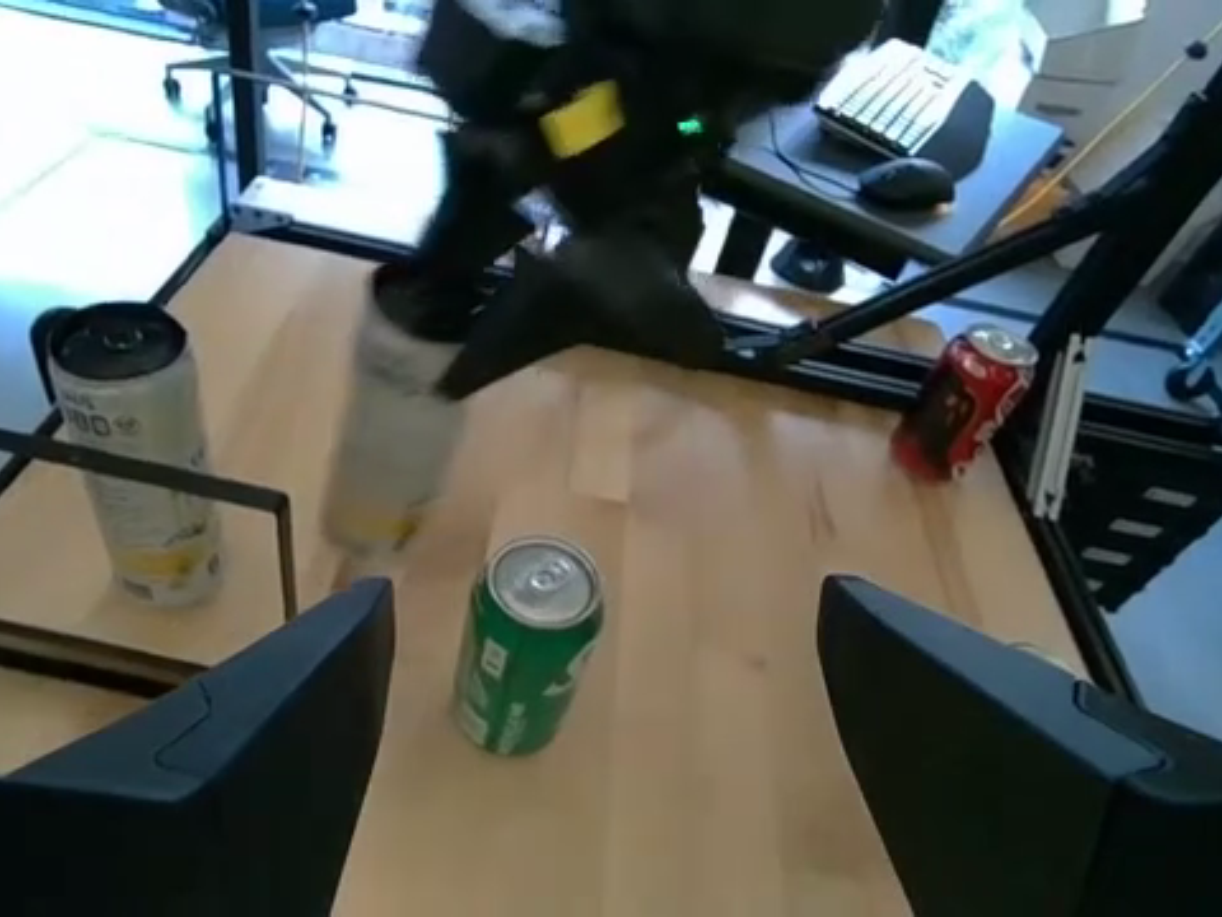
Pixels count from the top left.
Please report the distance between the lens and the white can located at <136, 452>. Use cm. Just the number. 34.2
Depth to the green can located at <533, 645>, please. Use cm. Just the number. 37.4
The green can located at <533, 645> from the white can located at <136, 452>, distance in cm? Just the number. 19.0
